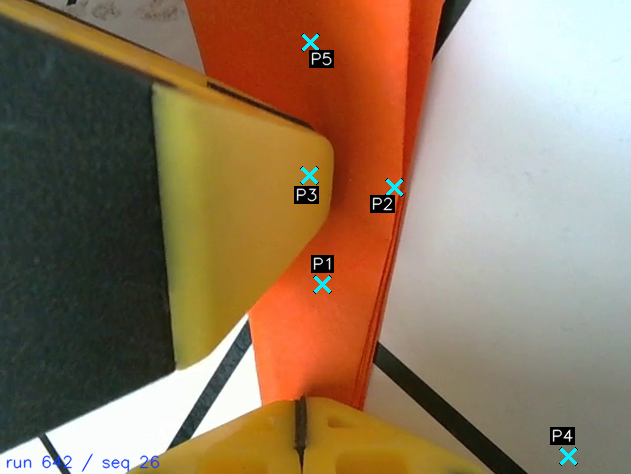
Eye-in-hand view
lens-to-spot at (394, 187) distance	3.3 inches
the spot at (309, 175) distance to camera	2.8 inches
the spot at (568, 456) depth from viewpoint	2.9 inches
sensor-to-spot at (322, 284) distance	3.6 inches
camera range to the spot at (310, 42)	3.5 inches
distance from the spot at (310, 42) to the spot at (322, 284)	1.8 inches
